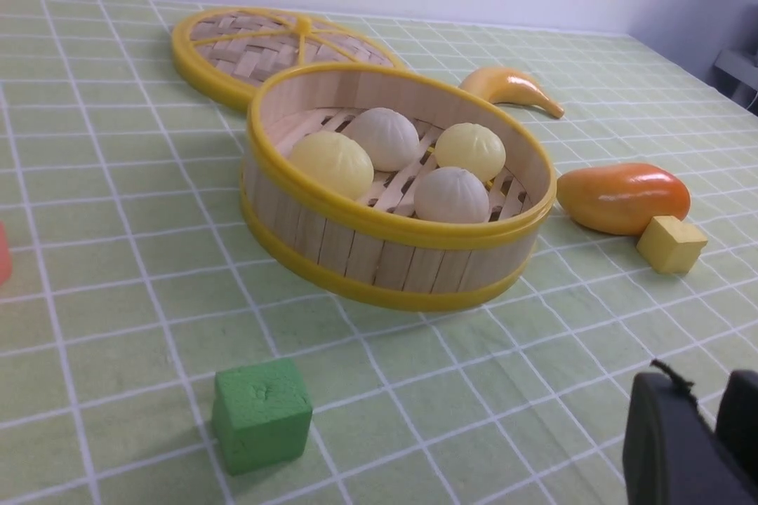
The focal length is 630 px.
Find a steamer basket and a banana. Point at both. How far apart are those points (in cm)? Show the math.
Steamer basket: at (401, 261), depth ≈ 37.6 cm
Banana: at (500, 85), depth ≈ 67.2 cm
Difference across the image ≈ 20.4 cm
Depth difference = 67.2 − 37.6 = 29.6 cm
Straight-line distance = √(difference across the image² + depth difference²) = √(20.4² + 29.6²) = 35.9 cm
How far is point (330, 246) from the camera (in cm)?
37.6
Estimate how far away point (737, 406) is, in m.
0.105
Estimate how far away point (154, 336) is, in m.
0.328
